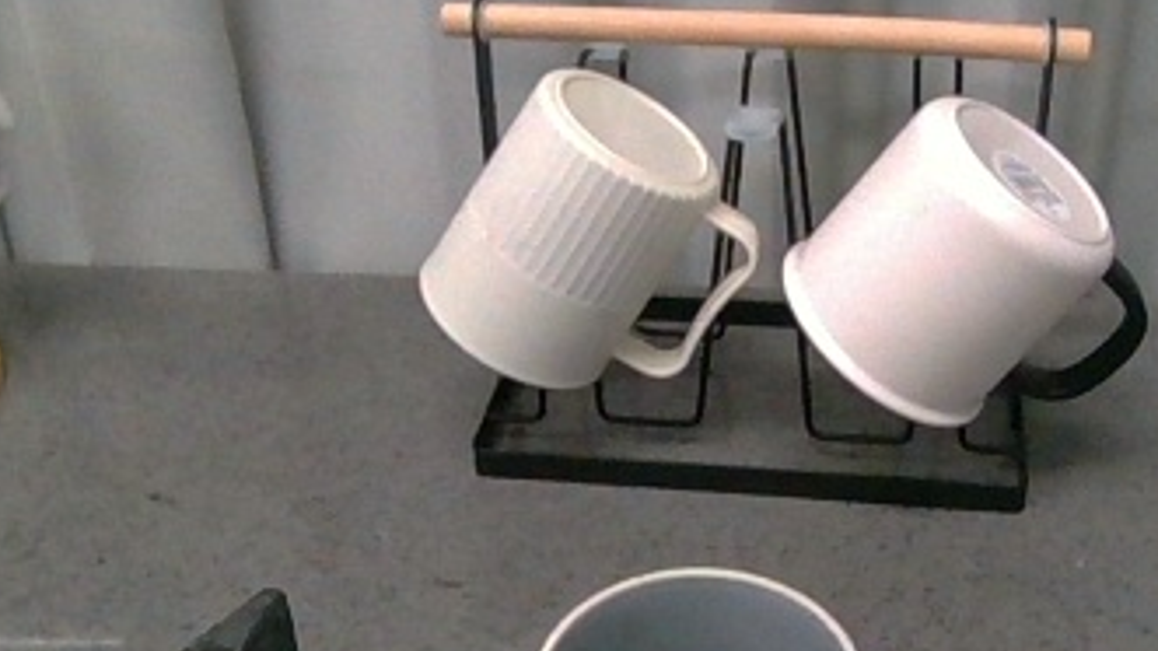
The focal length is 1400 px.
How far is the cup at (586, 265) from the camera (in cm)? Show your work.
Real size ~ 11.5 cm
Edges: (512, 377), (681, 124)
Size in the image = sqrt((681 - 512)**2 + (377 - 124)**2) = 304 px
Depth = focal length * real size / size in the image = 1400 * 11.5 / 304 = 53.0 cm
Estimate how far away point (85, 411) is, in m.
0.612
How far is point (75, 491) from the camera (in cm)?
56.3
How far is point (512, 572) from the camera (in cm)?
52.4
